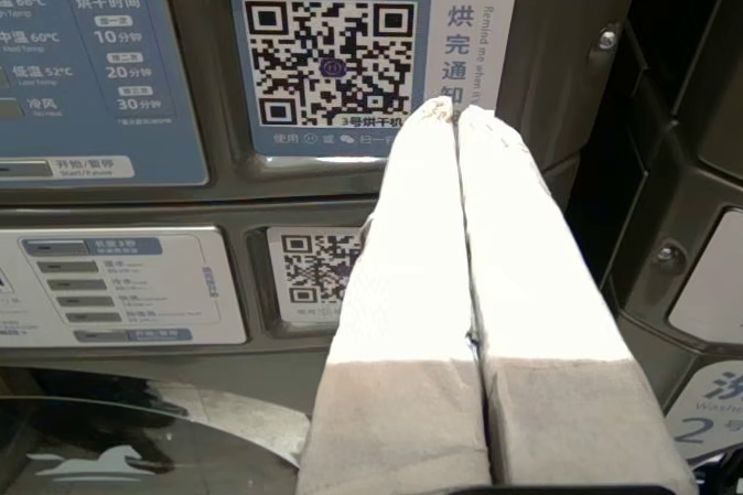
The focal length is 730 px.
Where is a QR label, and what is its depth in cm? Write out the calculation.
Pixel: (331, 45)
Edges: (251, 63), (413, 63)
Apparent size = 413 - 251 = 162 px
Real size ≈ 6.0 cm
Distance = focal length * real size / apparent size = 730 * 6.0 / 162 = 27.0 cm
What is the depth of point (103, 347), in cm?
40.4
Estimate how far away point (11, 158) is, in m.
0.292
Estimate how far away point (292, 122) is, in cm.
29.1
